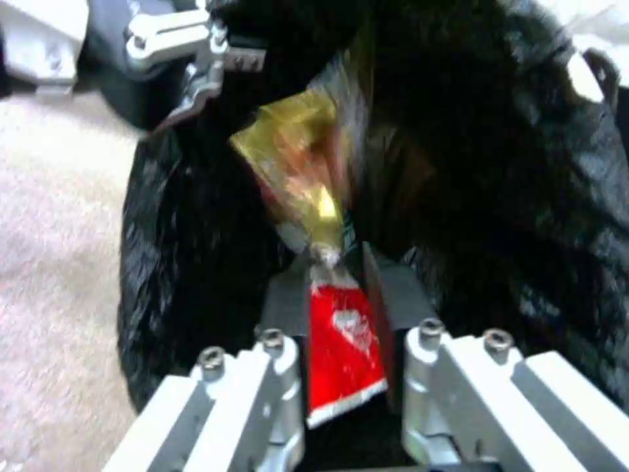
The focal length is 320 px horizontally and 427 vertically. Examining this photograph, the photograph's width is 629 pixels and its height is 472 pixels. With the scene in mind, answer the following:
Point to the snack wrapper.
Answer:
(298, 170)

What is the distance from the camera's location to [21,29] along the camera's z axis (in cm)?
14.2

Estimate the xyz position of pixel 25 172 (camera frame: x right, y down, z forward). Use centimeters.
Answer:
(-51.0, -7.9, 56.4)

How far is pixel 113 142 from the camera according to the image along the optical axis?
0.66 m

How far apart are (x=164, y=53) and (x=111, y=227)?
0.47 m

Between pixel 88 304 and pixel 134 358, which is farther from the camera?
pixel 88 304

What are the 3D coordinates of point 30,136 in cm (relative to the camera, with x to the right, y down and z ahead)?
(-54.5, -13.8, 61.4)

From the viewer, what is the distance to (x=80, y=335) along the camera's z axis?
0.44 m

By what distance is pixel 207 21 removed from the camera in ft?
0.61

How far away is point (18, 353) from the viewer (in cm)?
40.9

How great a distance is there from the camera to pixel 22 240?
49.3 cm

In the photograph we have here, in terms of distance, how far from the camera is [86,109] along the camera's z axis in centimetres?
69.3

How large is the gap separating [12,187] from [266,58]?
1.877ft

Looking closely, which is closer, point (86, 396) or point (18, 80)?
point (18, 80)

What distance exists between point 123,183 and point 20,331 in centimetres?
24.4

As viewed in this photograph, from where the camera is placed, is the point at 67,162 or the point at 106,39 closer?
the point at 106,39

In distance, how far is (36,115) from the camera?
0.65 meters
